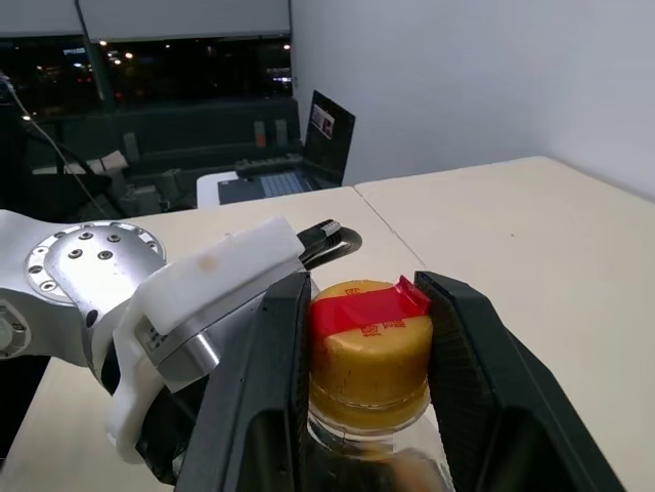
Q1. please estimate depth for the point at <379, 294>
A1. 9.2 centimetres.

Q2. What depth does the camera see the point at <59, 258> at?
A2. 18.9 centimetres.

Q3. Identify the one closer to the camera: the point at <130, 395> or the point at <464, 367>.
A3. The point at <464, 367>.

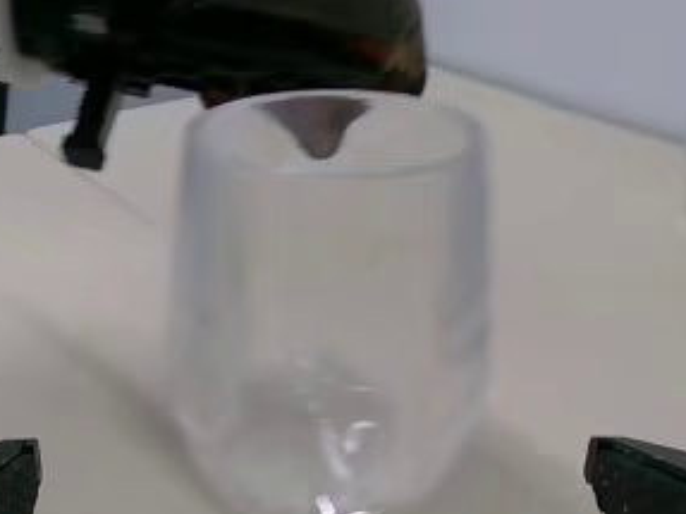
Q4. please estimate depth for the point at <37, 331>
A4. 45.1 centimetres.

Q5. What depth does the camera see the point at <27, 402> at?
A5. 39.1 centimetres.

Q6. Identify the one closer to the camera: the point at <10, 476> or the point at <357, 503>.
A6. The point at <10, 476>.

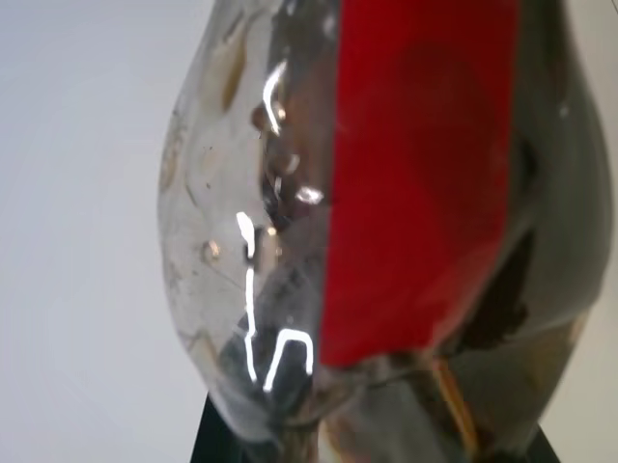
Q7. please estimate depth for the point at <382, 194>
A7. 16.0 centimetres.

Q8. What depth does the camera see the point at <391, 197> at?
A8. 15.9 centimetres.

